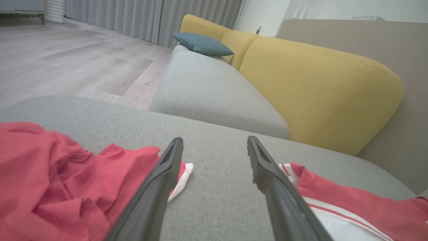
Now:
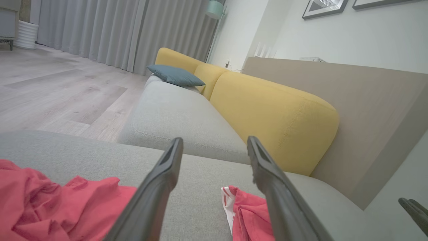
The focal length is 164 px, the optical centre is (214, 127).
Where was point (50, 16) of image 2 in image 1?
out of view
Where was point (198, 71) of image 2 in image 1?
[225, 39]
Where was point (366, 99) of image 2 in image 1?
out of view
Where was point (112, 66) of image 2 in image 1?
[138, 38]
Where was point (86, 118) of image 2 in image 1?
[117, 90]
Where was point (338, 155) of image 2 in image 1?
[396, 135]
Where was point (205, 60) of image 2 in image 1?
[232, 27]
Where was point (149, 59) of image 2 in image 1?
[174, 30]
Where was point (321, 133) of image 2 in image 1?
[380, 107]
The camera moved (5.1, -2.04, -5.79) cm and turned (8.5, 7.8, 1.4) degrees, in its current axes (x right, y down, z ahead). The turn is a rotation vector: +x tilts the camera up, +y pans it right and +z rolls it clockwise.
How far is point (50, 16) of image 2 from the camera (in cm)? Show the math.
Same point in image 1: out of view, so can't triangulate
Depth ≈ 262.2 cm
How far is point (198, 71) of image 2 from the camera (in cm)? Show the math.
Same point in image 1: (225, 39)
Lens distortion: small
Corrected for the turn = (225, 39) rotated by (-8.5, -7.8, -1.4) degrees = (201, 68)
Disparity in x = 201 − 198 = 3 px, too small to triangulate
Depth ≈ 253.1 cm
